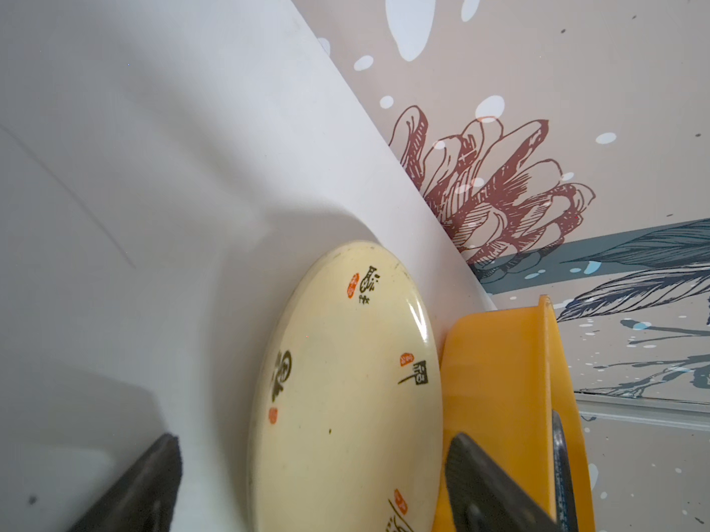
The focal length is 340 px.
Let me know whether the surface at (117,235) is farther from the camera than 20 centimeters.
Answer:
no
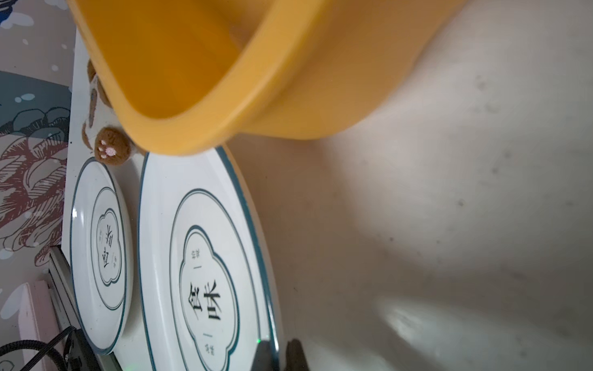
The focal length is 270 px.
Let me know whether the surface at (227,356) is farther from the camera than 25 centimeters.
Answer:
no
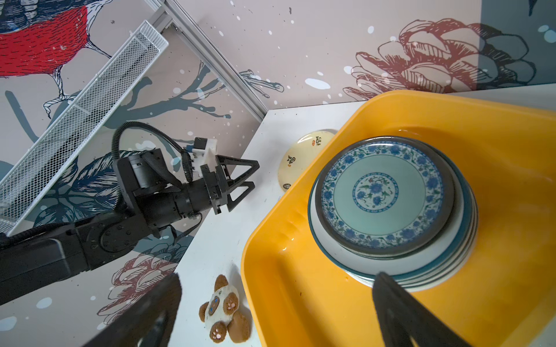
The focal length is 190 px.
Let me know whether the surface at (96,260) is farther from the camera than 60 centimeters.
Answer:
no
